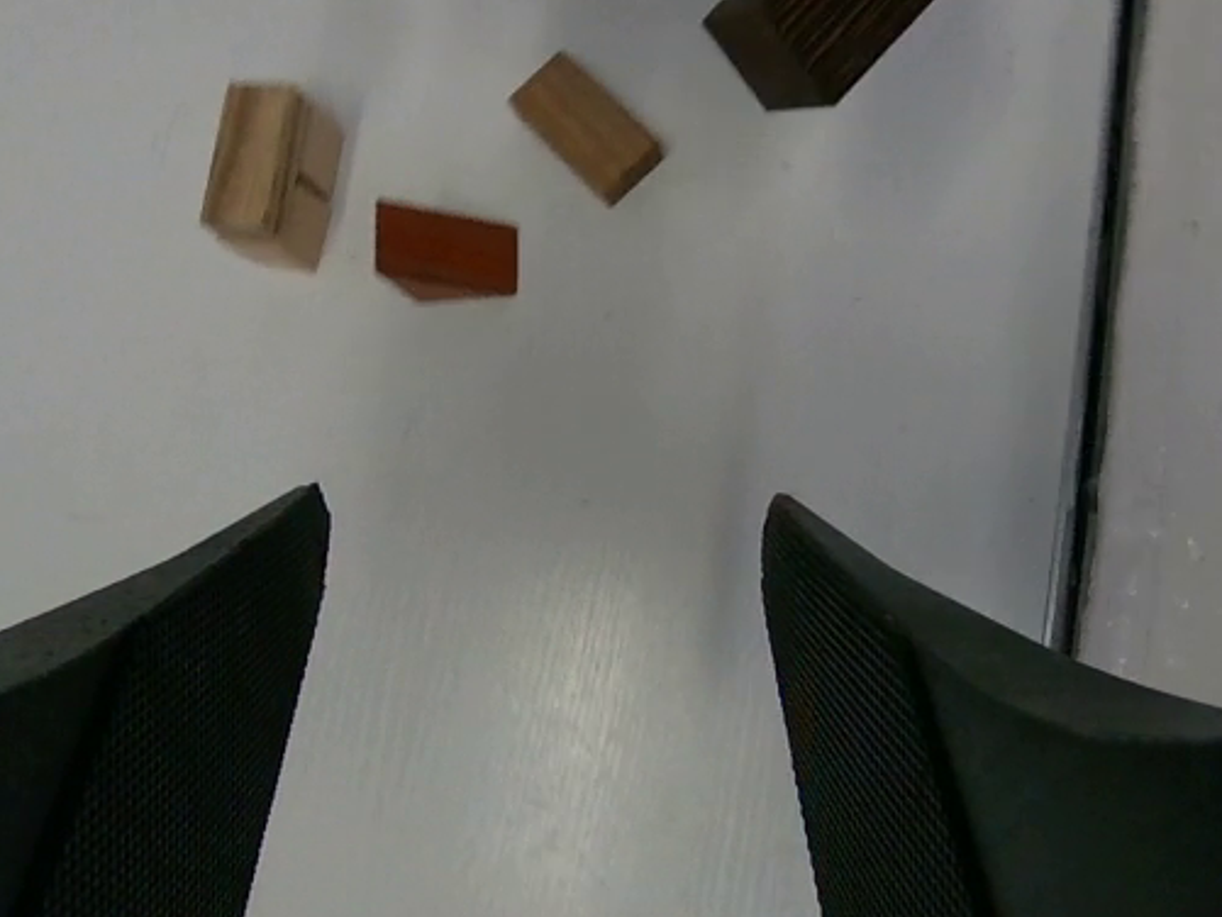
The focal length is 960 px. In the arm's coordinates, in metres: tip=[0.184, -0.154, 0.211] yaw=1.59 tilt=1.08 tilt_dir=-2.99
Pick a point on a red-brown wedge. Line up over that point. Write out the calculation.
Red-brown wedge: pixel (447, 252)
Spot straight below the gripper: (696, 553)
Gap right in the image ≈ -0.091 m
Gap up in the image ≈ 0.112 m
Image right, in the arm's axes = (cos(yaw), sin(yaw)) = (cos(1.59), sin(1.59)) = (-0.019, 1.000)
Image up, in the arm's axes = (-sin(yaw), cos(yaw)) = (-1.000, -0.019)
Move = gap right × image right + gap up × image up = -0.091 × (-0.019, 1.000) + 0.112 × (-1.000, -0.019) = (-0.110, -0.093) m
Target = tip + move = (0.184, -0.154) + (-0.110, -0.093) = (0.074, -0.247) m
Length of the move = √((-0.110)² + (-0.093)²) = 0.144 m
Lined up before the move (within 0.02 m)? 0.144 ≥ 0.02, so no
